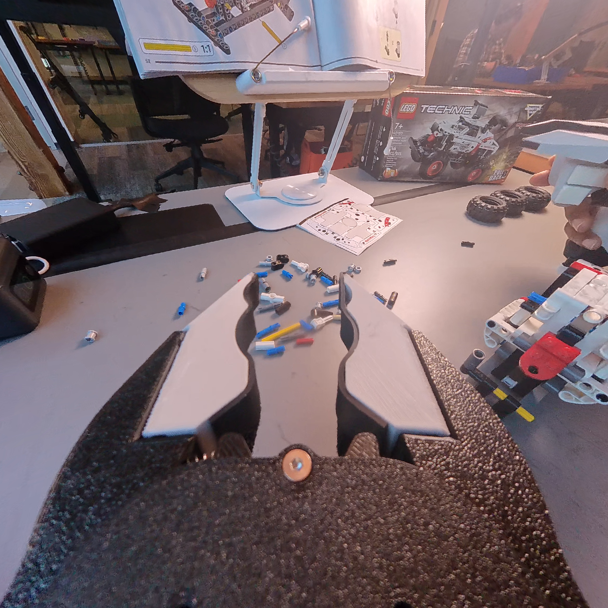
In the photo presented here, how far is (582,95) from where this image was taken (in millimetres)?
2829

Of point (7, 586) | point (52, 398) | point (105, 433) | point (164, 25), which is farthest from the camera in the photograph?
point (164, 25)

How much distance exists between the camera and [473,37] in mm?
541

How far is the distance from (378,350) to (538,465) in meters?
0.180

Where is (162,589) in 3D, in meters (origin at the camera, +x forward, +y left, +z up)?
(0.038, 0.021, -0.042)

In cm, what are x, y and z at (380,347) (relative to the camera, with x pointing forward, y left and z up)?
(8.7, -2.6, -1.5)

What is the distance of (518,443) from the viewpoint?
7.02 inches

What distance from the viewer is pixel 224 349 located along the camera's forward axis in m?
0.086

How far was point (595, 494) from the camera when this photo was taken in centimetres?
15.9

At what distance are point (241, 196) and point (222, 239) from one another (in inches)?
5.17

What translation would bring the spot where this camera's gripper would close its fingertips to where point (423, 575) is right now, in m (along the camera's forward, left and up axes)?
(-0.114, -0.018, -0.056)

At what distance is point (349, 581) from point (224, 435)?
0.038 m

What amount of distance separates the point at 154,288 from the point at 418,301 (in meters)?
0.284

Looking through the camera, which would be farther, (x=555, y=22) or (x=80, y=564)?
(x=555, y=22)

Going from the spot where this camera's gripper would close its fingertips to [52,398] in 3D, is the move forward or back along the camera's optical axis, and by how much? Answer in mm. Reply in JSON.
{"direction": "forward", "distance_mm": 34}

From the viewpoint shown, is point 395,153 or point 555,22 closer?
point 395,153

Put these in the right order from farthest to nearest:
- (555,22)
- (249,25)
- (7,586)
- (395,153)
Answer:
(555,22)
(395,153)
(249,25)
(7,586)

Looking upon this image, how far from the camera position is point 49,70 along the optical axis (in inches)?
103.65

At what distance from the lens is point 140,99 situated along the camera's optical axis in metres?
1.736

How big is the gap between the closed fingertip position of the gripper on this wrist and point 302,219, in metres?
0.261

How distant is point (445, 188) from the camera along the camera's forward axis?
1.660ft

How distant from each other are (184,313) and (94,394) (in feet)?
0.302

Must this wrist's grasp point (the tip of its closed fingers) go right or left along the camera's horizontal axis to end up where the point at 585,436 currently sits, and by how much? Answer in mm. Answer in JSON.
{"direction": "right", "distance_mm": 202}

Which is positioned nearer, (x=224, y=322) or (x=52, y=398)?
(x=224, y=322)

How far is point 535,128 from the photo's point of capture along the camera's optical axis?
0.868 feet

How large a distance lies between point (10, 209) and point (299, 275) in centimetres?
119.4

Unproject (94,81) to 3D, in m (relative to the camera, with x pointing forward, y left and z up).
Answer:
(3.864, 3.168, 3.375)
